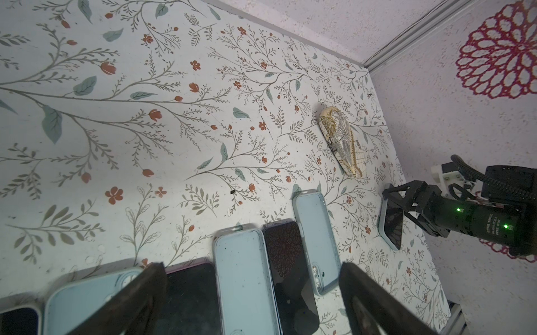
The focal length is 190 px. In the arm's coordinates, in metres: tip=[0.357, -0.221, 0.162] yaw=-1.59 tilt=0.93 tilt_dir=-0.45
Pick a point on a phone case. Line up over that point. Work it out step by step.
Phone case: pixel (319, 246)
Where the gripper would land: (191, 252)
Error right in the picture ~ 0.210 m
Error up in the picture ~ 0.003 m
Picture right, in the arm's axes = (cos(yaw), sin(yaw)) = (cos(-1.59), sin(-1.59)) = (-0.019, -1.000)
Picture up, in the arm's axes = (-sin(yaw), cos(yaw)) = (1.000, -0.019)
Move = error right * picture right + error up * picture up = 0.210 * (-0.019, -1.000) + 0.003 * (1.000, -0.019) = (-0.001, -0.210) m
New position = tip + move = (0.357, -0.221) + (-0.001, -0.210) = (0.356, -0.431) m
Length of the move = sqrt((-0.001)**2 + (-0.210)**2) = 0.210 m
Lined up already (within 0.02 m)? 0.210 >= 0.02, so no
